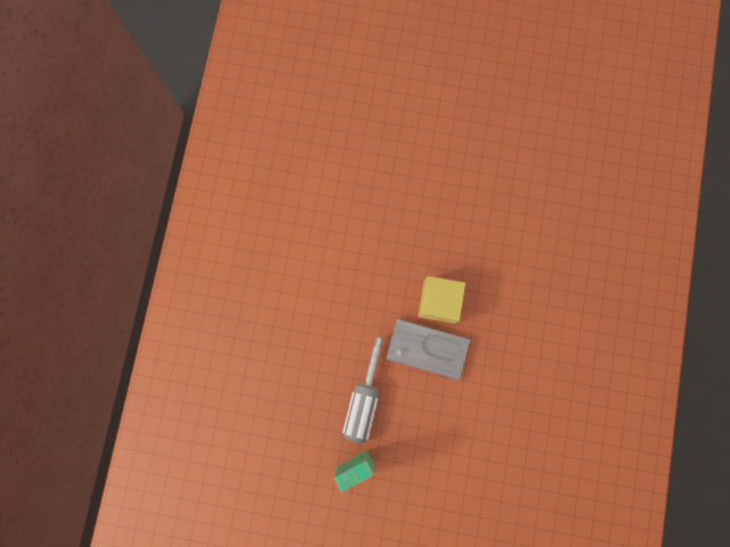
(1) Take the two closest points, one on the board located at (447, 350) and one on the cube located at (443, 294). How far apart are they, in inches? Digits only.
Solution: 0.3
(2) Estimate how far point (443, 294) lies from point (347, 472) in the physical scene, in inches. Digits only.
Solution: 7.5
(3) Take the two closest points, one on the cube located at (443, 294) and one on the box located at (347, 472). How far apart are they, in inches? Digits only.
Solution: 5.6
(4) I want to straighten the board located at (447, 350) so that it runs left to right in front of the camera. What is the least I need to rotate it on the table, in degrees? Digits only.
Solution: 16
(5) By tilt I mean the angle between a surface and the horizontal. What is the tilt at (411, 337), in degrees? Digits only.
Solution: 0
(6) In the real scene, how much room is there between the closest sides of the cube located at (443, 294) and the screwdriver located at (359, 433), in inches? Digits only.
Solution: 1.7
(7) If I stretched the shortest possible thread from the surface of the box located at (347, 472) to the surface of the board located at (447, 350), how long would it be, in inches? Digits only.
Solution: 3.6
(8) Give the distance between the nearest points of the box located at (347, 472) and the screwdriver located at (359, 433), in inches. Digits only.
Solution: 0.3
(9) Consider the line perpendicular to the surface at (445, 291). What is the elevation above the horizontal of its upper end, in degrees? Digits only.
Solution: 90
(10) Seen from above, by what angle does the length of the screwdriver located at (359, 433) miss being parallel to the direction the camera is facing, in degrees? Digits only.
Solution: 14
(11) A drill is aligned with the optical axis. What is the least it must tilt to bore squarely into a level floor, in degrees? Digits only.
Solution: 9
